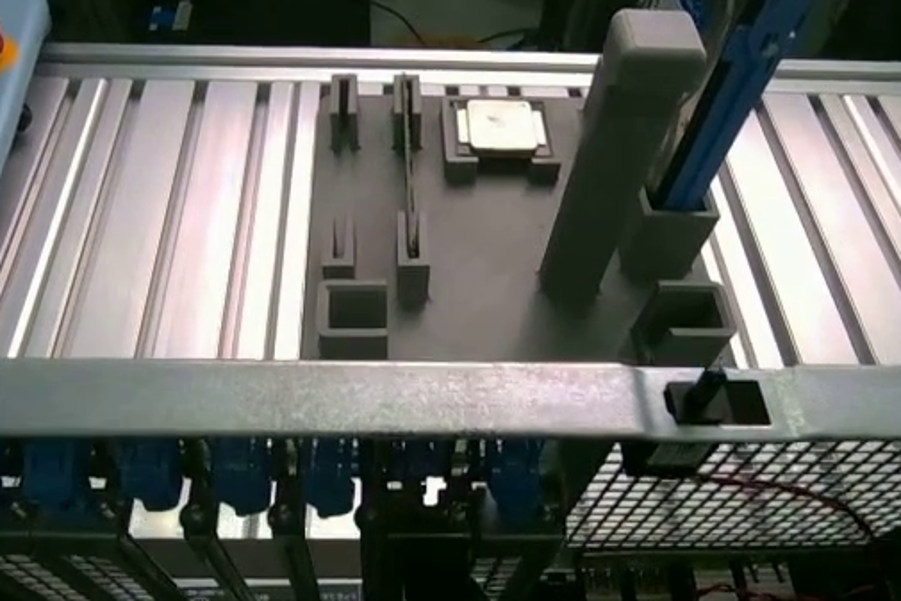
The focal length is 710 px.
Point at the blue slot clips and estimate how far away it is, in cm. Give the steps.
Location: (220, 477)
Opposite edges: (213, 477), (270, 477)
Span in pixels = 270 - 213 = 57 px
Real span: about 1.2 cm
Distance = focal length * real span / span in pixels = 710 * 1.2 / 57 = 14.9 cm
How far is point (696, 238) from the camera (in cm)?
34.6
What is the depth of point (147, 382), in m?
0.13
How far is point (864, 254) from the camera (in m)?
0.39
